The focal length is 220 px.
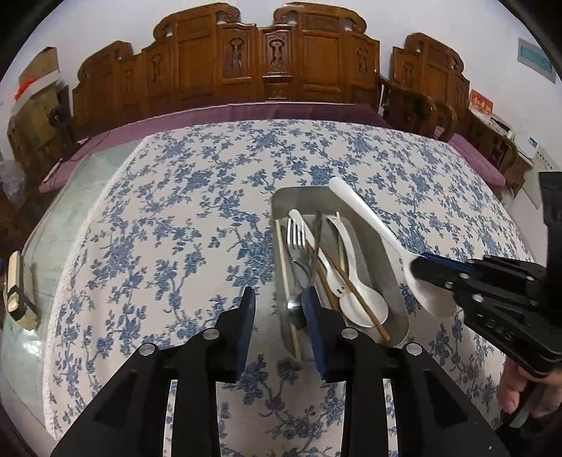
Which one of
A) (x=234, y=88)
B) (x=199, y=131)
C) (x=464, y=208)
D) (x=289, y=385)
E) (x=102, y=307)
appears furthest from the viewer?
(x=234, y=88)

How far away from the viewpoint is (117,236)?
0.289m

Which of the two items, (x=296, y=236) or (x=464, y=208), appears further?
(x=464, y=208)

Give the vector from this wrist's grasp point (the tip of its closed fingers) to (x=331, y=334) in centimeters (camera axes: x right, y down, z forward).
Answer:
(2.1, 0.4, -5.1)

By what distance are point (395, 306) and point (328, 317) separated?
0.146 m

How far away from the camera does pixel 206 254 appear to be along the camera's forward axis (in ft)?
0.898

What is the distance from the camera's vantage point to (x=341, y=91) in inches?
38.59

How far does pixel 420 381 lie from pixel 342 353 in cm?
3.1

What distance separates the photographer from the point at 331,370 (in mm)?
61

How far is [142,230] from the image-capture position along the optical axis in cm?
29.8

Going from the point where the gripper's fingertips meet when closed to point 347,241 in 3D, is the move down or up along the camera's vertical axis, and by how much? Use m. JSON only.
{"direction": "up", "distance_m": 0.032}

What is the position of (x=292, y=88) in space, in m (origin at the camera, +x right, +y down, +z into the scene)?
(0.064, -0.828, 0.975)

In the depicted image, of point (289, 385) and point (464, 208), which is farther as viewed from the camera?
point (464, 208)

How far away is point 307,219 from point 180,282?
0.637ft

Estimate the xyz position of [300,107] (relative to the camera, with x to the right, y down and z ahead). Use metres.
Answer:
(0.100, -0.660, 0.933)

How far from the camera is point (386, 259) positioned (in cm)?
21.9

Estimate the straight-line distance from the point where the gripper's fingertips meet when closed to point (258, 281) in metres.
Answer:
0.125

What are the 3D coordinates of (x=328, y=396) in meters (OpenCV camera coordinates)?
(0.048, 0.158, 0.171)

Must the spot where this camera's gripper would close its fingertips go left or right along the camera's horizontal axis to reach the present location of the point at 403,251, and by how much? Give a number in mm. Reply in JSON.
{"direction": "right", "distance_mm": 105}

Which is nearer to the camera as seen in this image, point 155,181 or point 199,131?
point 155,181

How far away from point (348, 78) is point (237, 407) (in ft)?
4.557

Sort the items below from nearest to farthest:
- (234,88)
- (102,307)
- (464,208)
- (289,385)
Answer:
(289,385)
(102,307)
(464,208)
(234,88)

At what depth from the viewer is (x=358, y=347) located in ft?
0.225

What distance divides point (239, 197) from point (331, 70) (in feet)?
3.589

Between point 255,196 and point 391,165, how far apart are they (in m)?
0.319

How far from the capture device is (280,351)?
0.661 feet

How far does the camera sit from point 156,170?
0.403 metres
